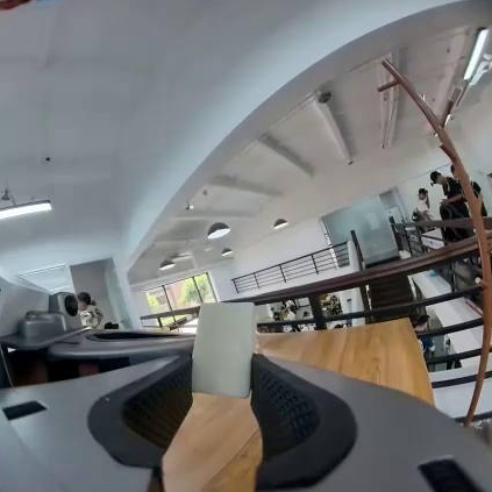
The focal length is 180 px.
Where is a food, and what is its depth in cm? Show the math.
Pixel: (226, 348)
Edges: (194, 344), (253, 351)
Span in pixels = √((253 - 194)² + (351 - 344)²) = 59 px
True span ≈ 3.6 cm
Depth = focal length × true span / span in pixels = 180 × 3.6 / 59 = 11.0 cm
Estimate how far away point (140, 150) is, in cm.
204.0
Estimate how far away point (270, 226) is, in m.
6.216
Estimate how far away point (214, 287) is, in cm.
700.0
